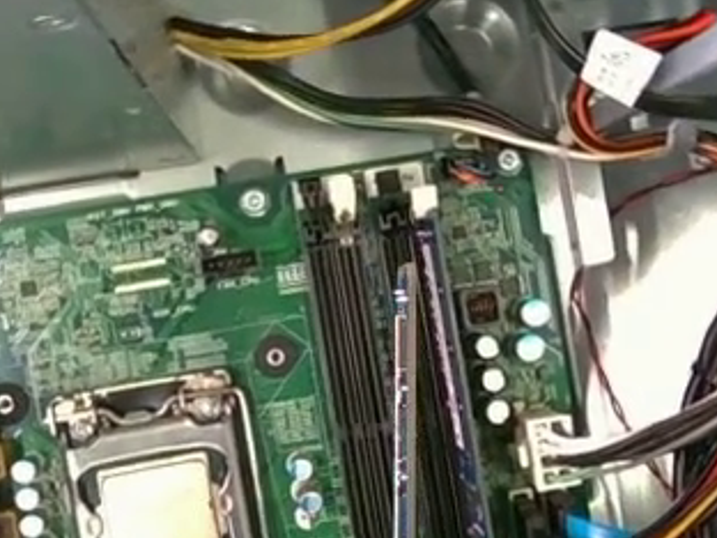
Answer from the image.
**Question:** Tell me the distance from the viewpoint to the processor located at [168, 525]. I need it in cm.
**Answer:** The depth is 24.4 cm.

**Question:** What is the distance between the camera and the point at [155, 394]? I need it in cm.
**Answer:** Depth: 24.9 cm.

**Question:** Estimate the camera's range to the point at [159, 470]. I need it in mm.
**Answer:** I'd say 245 mm.

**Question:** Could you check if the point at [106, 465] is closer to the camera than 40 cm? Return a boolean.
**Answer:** true

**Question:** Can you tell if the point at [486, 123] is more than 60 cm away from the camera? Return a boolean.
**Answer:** false

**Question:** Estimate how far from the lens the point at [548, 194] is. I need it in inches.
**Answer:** 10.6 in from the camera.

